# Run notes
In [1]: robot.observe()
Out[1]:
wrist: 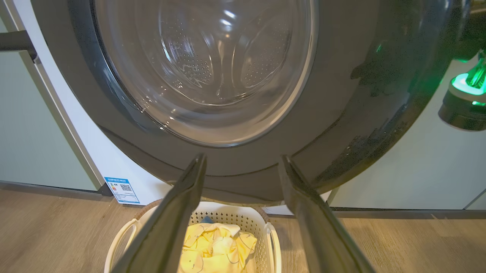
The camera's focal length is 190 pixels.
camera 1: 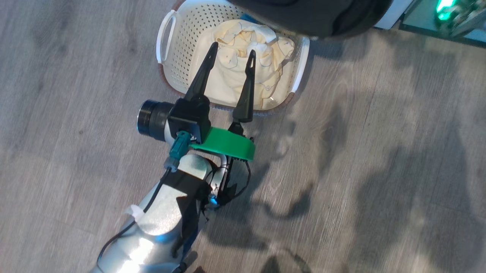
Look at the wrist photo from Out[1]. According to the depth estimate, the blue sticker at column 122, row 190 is 0.512 metres from the camera.
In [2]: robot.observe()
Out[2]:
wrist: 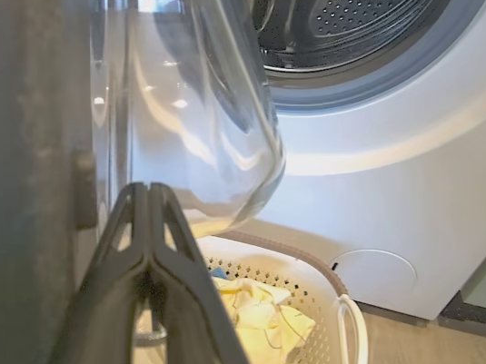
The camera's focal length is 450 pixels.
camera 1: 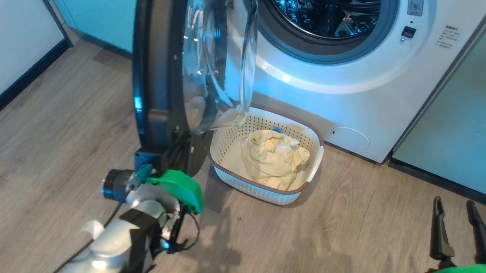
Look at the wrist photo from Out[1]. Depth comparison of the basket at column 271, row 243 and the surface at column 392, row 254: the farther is the surface at column 392, row 254.
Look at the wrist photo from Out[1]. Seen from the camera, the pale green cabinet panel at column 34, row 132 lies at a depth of 0.404 metres.
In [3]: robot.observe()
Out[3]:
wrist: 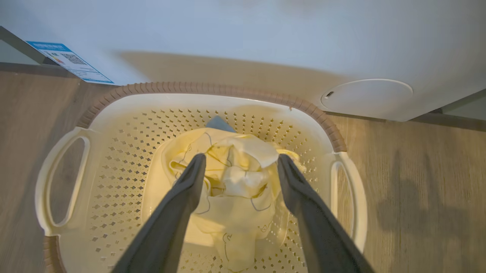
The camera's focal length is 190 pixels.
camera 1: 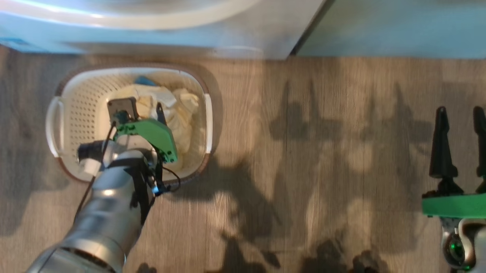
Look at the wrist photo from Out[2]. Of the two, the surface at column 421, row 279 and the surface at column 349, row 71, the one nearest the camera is the surface at column 349, row 71.
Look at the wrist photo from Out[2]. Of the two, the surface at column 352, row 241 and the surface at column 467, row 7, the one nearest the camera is the surface at column 467, row 7.
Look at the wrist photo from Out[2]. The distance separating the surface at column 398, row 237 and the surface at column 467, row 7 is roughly 0.291 metres.
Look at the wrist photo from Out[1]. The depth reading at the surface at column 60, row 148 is 0.427 metres.
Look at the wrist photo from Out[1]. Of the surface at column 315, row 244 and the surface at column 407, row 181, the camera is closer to the surface at column 315, row 244.
